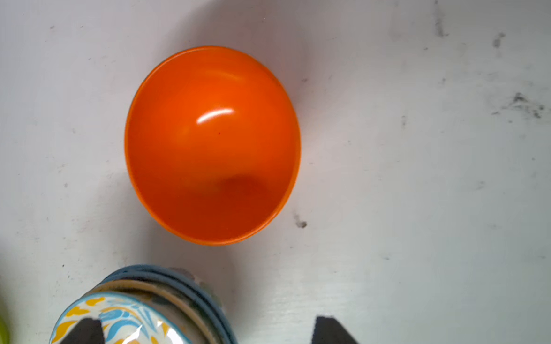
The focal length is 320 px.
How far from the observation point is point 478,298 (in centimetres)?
23.6

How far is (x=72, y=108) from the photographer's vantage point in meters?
0.252

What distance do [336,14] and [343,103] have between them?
5.6 cm

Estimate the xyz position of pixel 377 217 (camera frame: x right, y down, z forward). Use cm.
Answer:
(6.5, 2.8, 23.6)

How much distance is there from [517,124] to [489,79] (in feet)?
0.094

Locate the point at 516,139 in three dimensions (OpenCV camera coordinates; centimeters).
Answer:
(13.7, -1.9, 22.2)

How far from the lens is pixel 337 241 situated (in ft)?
0.792

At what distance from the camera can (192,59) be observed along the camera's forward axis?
0.601ft

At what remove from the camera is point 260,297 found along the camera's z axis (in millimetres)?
254

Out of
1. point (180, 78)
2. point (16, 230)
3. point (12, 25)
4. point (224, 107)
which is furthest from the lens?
point (16, 230)

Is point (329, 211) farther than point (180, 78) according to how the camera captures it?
Yes

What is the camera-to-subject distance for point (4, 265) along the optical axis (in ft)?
0.935

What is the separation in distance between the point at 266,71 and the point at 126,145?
0.328 ft

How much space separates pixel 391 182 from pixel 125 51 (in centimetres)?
22.2

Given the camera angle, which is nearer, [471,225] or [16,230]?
[471,225]

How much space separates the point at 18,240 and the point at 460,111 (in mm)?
390

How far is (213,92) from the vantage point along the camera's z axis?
0.212 metres

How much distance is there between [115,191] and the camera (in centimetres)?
25.8

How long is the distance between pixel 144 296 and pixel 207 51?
0.449 ft

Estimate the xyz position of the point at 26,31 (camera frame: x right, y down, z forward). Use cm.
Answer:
(-23.3, -12.3, 24.8)

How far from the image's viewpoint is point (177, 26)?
0.233 meters

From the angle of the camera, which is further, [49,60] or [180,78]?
[49,60]

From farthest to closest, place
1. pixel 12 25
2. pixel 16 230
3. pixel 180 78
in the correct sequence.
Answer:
pixel 16 230, pixel 12 25, pixel 180 78
